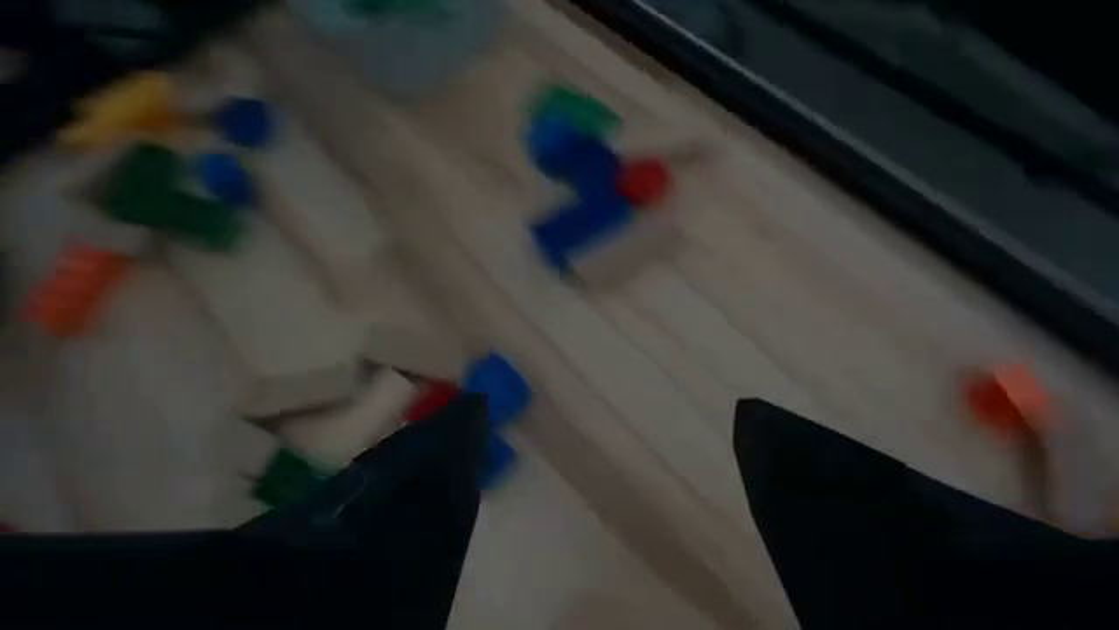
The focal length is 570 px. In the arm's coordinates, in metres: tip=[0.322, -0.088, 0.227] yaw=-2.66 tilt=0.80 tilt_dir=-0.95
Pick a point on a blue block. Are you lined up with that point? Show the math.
Blue block: at (492, 377)
Going straight down, the gripper lands at: (641, 524)
Gap right in the picture ≈ -0.085 m
Gap up in the picture ≈ 0.083 m
Picture right, in the arm's axes = (cos(yaw), sin(yaw)) = (cos(-2.66), sin(-2.66)) = (-0.886, -0.463)
Picture up, in the arm's axes = (-sin(yaw), cos(yaw)) = (0.463, -0.886)
Move = gap right × picture right + gap up × picture up = -0.085 × (-0.886, -0.463) + 0.083 × (0.463, -0.886) = (0.114, -0.034) m
Target = tip + move = (0.322, -0.088) + (0.114, -0.034) = (0.436, -0.122) m
Distance to move = √(0.114² + (-0.034)²) = 0.119 m
Lined up (within 0.02 m)? 0.119 ≥ 0.02, so no
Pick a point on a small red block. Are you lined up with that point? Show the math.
Small red block: at (647, 175)
Going straight down, the gripper lands at: (641, 524)
Gap right in the picture ≈ 0.016 m
Gap up in the picture ≈ 0.225 m
Picture right, in the arm's axes = (cos(yaw), sin(yaw)) = (cos(-2.66), sin(-2.66)) = (-0.886, -0.463)
Picture up, in the arm's axes = (-sin(yaw), cos(yaw)) = (0.463, -0.886)
Move = gap right × picture right + gap up × picture up = 0.016 × (-0.886, -0.463) + 0.225 × (0.463, -0.886) = (0.090, -0.207) m
Target = tip + move = (0.322, -0.088) + (0.090, -0.207) = (0.412, -0.295) m
Distance to move = √(0.090² + (-0.207)²) = 0.226 m
Lined up (within 0.02 m)? 0.226 ≥ 0.02, so no
